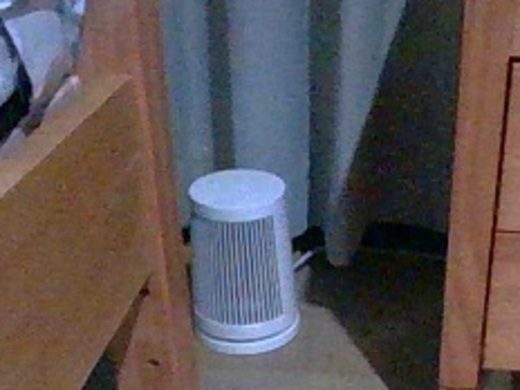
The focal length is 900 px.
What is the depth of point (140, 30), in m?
0.642
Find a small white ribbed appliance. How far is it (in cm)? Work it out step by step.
Location: (247, 308)
Endpoints: (230, 172), (250, 352)
Span in pixels = √((250 - 230)² + (352 - 172)²) = 181 px
Real span ≈ 20.5 cm
Distance from the camera = focal length × real span / span in pixels = 900 × 20.5 / 181 = 101.9 cm
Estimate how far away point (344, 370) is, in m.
1.038
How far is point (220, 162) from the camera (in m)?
1.046
